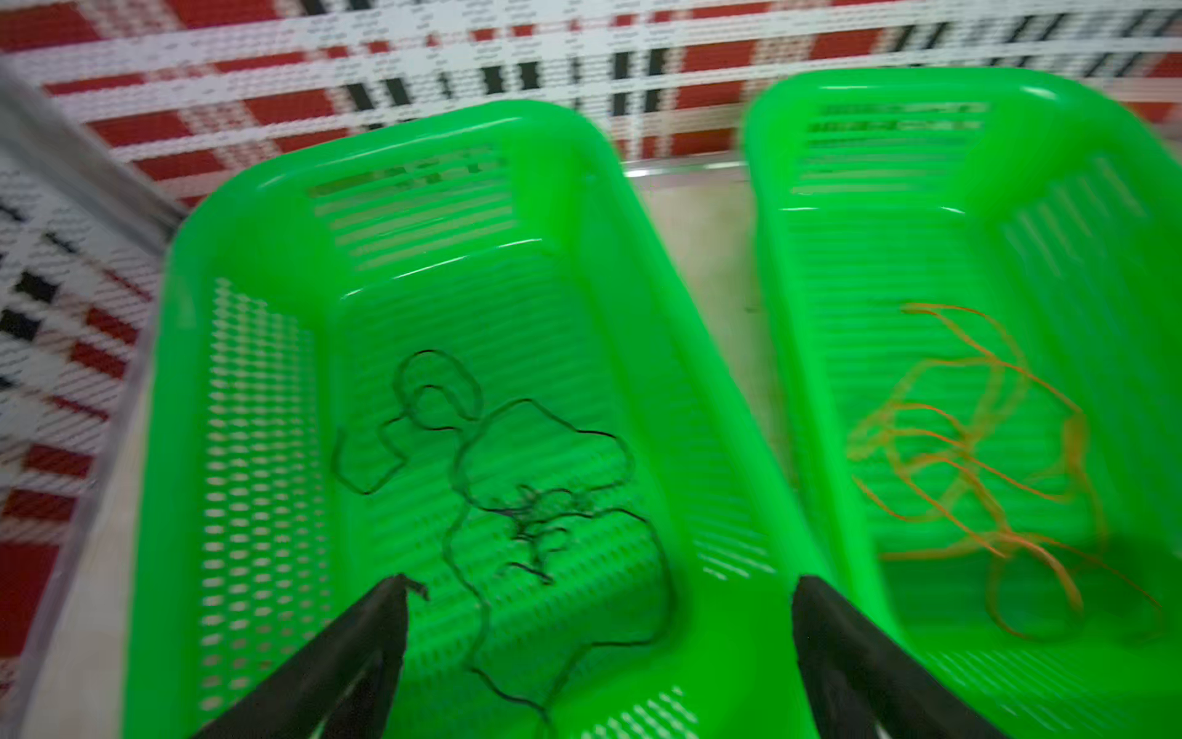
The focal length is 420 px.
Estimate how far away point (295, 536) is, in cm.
23.3
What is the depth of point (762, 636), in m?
0.19
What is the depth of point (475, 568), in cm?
25.5
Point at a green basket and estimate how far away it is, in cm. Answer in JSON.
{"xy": [428, 275], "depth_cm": 33.7}
